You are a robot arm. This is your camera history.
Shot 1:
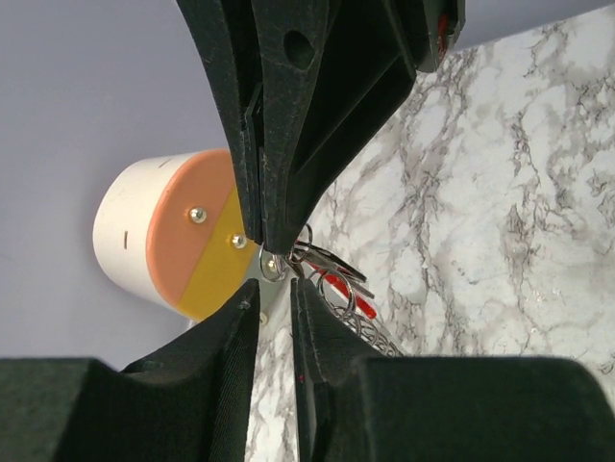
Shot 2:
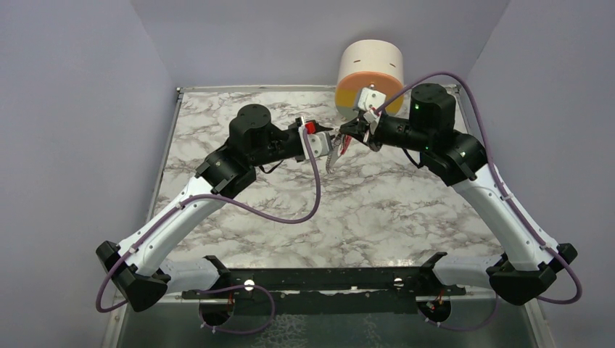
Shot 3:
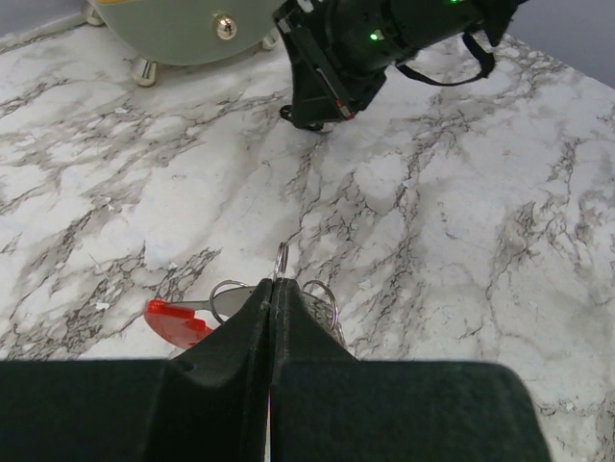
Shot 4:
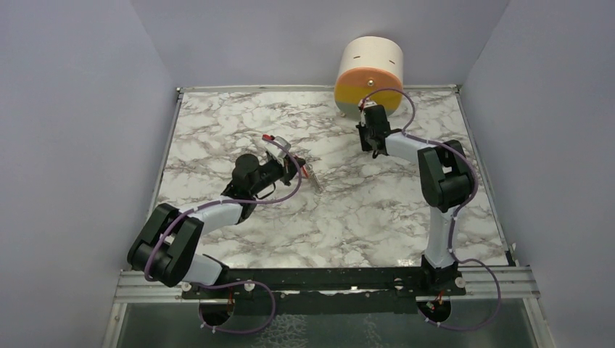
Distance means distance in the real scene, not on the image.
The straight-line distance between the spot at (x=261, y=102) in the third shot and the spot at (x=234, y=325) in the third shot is 373 mm.
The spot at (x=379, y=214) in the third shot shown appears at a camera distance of 371 mm.
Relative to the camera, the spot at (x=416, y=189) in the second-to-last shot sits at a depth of 397 mm.
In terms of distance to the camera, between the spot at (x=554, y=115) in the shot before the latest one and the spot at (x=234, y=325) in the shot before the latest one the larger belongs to the spot at (x=554, y=115) in the shot before the latest one.
